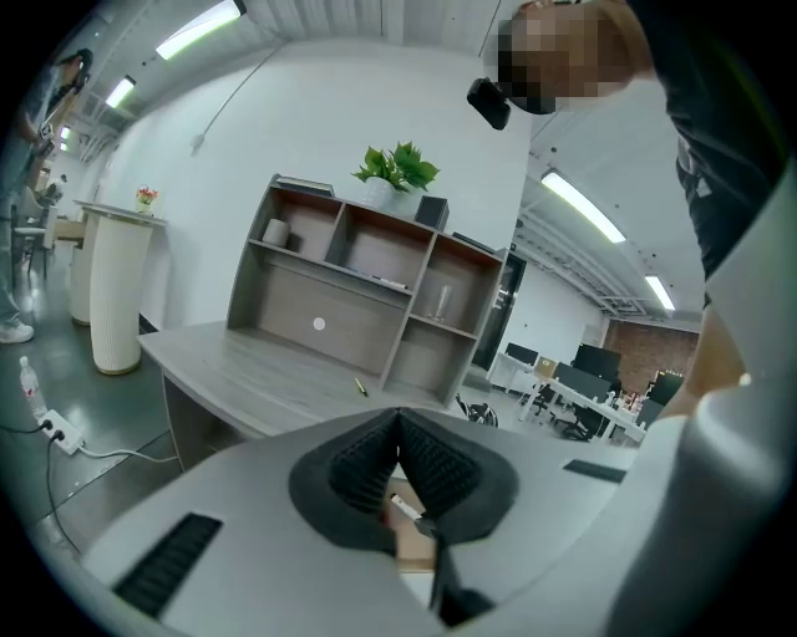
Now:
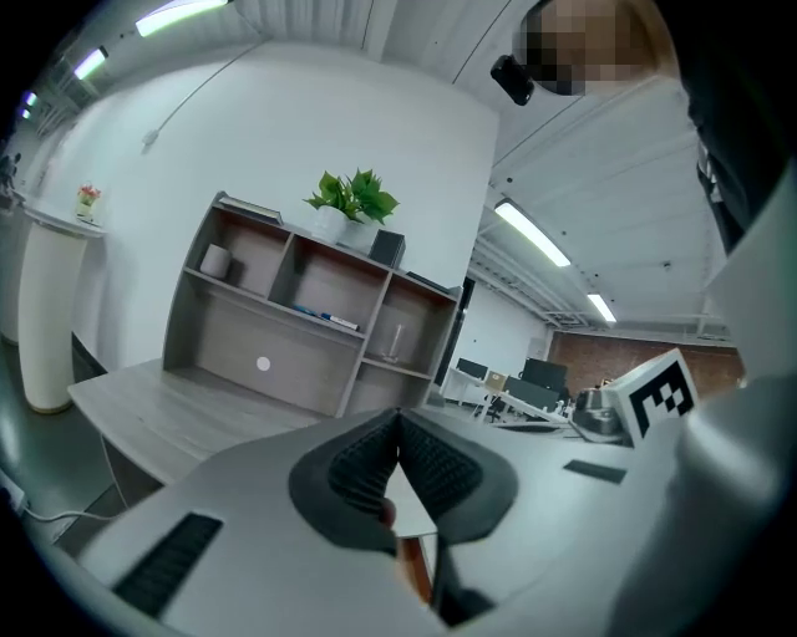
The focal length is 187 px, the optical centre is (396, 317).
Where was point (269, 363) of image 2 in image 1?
[324, 323]
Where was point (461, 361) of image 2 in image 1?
[510, 346]
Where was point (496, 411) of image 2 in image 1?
[543, 401]
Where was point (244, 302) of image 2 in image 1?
[302, 268]
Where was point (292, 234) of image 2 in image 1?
[343, 204]
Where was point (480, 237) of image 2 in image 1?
[528, 211]
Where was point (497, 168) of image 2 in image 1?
[537, 140]
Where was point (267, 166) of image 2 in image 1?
[313, 151]
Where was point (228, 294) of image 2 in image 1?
[289, 260]
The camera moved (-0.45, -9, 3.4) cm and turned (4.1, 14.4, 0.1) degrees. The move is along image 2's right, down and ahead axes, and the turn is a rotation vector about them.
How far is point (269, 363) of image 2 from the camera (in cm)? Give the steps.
Same point in image 1: (324, 323)
Lens distortion: too large to triangulate
Depth ~ 57.0 cm
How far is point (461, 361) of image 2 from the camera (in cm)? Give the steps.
Same point in image 1: (510, 346)
Lens distortion: too large to triangulate
Depth ~ 339.5 cm
